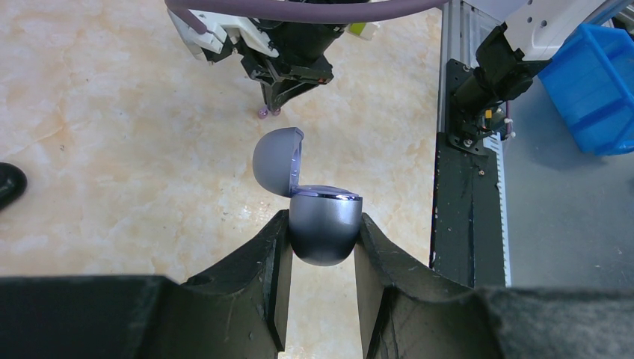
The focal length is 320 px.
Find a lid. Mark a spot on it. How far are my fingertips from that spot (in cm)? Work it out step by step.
Where the fingertips would meet: at (322, 221), depth ≈ 14.9 cm
Lid: at (278, 147), depth ≈ 11.8 cm
Ahead = object depth − fingertip depth = 11.8 − 14.9 = -3.1 cm
Right of the fingertips ≈ -1.6 cm
Down from the fingertips ≈ -3.1 cm
Distance = √(ahead² + right² + down²) = √((-3.1)² + (-1.6)² + (-3.1)²) = 4.7 cm
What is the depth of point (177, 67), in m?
0.405
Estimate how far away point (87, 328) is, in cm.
3.1
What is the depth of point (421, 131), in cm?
51.3
